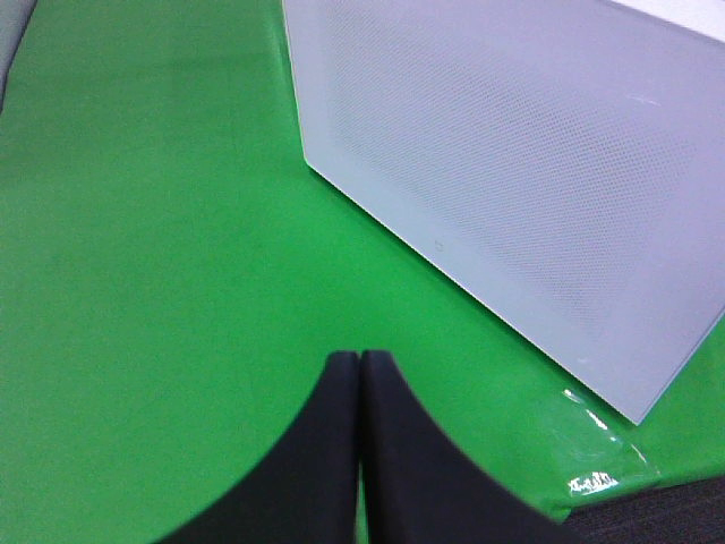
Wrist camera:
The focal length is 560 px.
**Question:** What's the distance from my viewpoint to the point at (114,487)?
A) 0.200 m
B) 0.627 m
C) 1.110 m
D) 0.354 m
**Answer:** D)

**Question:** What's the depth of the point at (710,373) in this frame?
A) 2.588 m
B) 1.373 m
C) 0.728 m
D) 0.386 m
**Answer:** D)

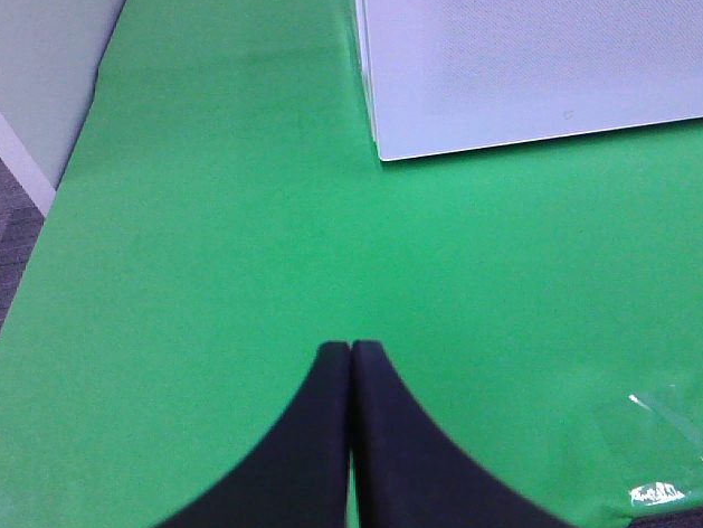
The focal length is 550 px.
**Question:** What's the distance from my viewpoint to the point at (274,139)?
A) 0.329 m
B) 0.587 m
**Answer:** B)

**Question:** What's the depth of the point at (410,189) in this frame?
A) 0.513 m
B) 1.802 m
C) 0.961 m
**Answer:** A)

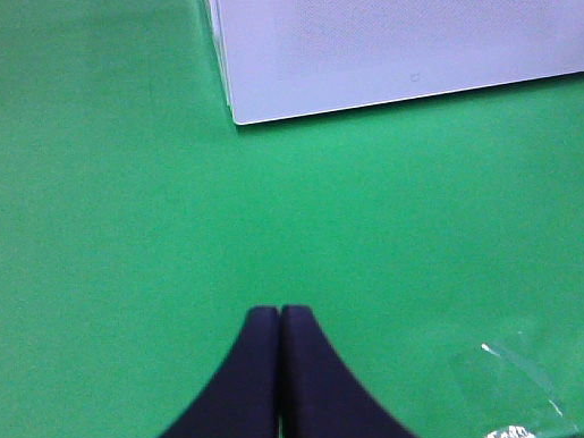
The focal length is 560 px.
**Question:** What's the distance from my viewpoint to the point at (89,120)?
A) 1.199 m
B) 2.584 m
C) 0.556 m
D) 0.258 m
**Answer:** C)

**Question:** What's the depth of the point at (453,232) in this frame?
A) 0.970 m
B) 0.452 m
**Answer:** B)

